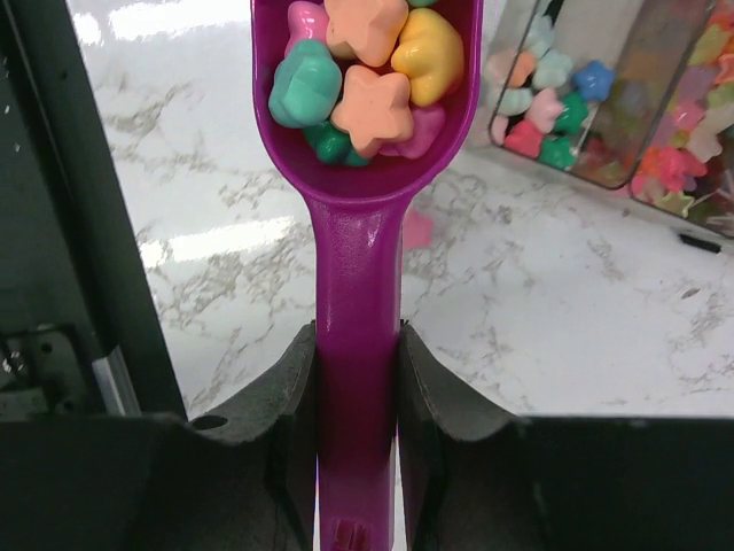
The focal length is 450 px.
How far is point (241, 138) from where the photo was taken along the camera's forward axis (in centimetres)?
26.1

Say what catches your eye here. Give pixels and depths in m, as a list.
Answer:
- purple scoop (358, 264): 0.115 m

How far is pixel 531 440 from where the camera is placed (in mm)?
36

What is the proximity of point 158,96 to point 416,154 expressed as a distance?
19.8 cm

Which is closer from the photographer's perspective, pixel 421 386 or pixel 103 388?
pixel 421 386

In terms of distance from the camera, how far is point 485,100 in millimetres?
261

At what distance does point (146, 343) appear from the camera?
293 mm

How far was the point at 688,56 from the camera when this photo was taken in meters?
0.216

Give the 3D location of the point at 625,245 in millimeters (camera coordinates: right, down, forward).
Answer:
(176, -21, 300)

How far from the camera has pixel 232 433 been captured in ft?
0.221

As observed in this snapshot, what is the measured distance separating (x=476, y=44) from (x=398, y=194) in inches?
1.63

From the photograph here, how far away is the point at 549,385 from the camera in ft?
1.055

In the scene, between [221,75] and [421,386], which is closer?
[421,386]

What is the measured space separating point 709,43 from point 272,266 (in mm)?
286

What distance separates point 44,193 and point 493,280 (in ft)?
0.914

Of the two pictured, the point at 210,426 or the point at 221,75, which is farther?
the point at 221,75

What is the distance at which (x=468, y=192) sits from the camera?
281 millimetres

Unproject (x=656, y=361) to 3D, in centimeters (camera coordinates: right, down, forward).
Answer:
(21.3, 6.2, 32.5)
